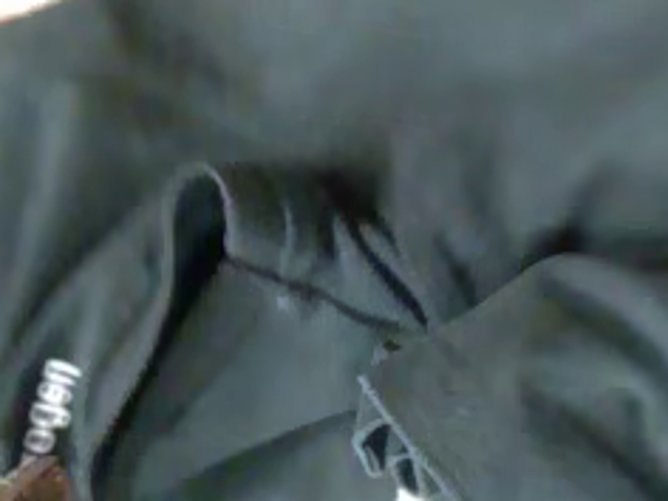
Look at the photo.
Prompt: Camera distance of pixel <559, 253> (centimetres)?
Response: 25.2 cm.

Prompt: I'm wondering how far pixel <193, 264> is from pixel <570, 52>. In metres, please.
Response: 0.129 m.

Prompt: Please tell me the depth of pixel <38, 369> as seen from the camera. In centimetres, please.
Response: 32.2 cm.

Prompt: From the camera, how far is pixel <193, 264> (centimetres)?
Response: 28.6 cm.

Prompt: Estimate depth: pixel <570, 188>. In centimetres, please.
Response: 24.5 cm.

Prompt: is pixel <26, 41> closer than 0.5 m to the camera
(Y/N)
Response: Y.

